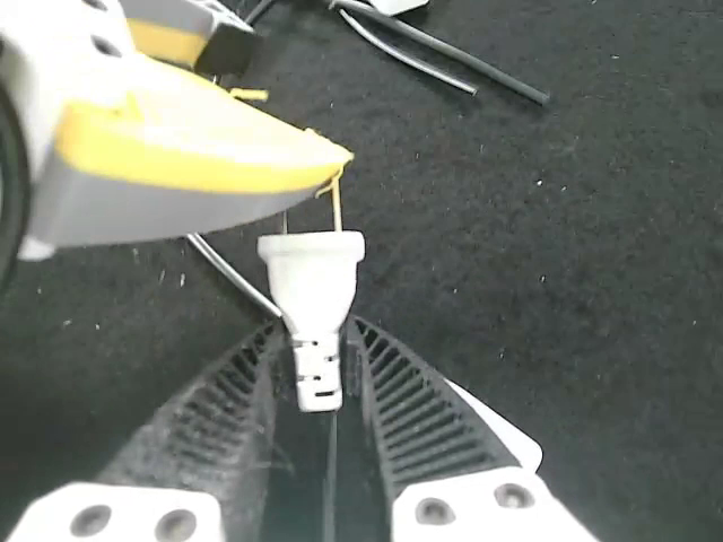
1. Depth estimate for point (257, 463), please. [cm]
About 9.2 cm.
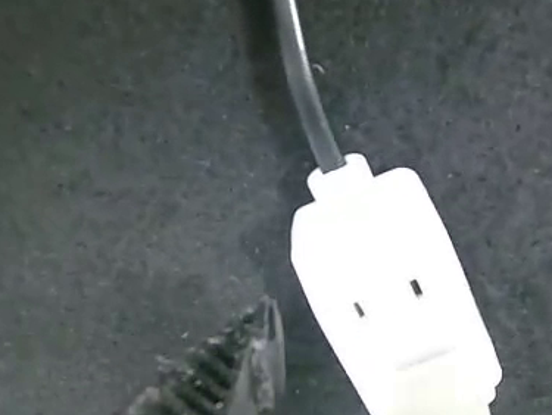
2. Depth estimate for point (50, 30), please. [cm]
About 12.7 cm.
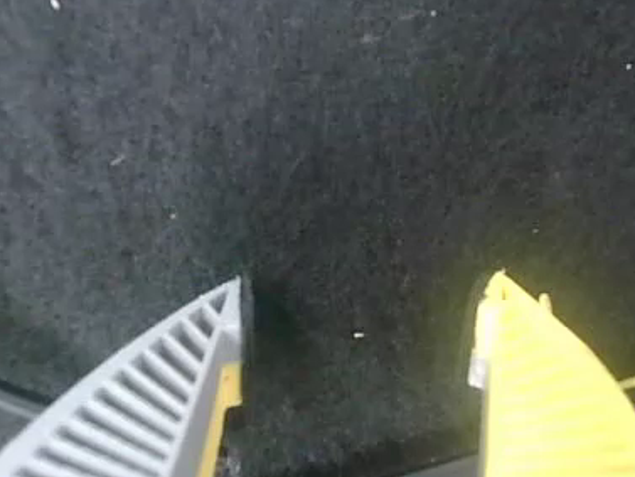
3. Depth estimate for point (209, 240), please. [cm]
About 11.9 cm.
